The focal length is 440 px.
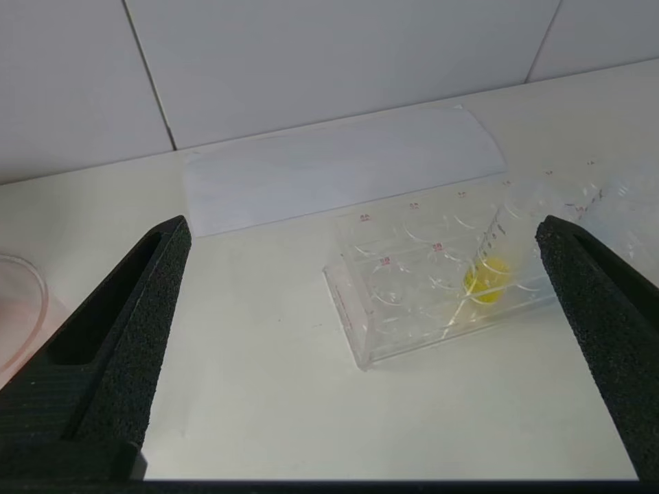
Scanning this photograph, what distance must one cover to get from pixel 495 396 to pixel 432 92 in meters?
0.32

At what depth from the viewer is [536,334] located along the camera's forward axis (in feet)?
1.09

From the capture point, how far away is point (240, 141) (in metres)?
0.44

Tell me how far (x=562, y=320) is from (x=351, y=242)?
0.18 meters

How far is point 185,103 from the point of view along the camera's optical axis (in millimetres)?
400

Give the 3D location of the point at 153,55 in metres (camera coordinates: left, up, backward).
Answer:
(0.143, 0.155, -0.355)

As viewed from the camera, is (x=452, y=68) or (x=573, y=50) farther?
(x=573, y=50)

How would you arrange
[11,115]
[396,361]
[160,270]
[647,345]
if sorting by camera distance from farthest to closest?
[11,115] > [396,361] > [160,270] > [647,345]

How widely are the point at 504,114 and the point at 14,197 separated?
1.611 feet

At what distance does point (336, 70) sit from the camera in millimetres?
420

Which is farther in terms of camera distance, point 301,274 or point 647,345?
point 301,274

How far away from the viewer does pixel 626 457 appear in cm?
28.6

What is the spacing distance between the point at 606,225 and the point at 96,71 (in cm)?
39.2

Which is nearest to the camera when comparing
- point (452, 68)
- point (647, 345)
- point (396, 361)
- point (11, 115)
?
point (647, 345)

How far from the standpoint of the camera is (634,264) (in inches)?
14.61

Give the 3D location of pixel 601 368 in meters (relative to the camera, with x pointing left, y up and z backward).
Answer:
(-0.057, -0.026, -0.092)

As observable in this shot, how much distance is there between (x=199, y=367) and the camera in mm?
312

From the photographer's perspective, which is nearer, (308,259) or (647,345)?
(647,345)

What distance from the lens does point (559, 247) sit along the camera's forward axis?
4.42 inches

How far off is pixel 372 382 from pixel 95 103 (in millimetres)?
321

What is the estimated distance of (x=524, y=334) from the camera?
0.33 metres

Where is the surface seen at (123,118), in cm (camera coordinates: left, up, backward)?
(18.4, 11.5, -39.2)

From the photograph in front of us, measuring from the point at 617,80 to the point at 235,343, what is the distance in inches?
20.70
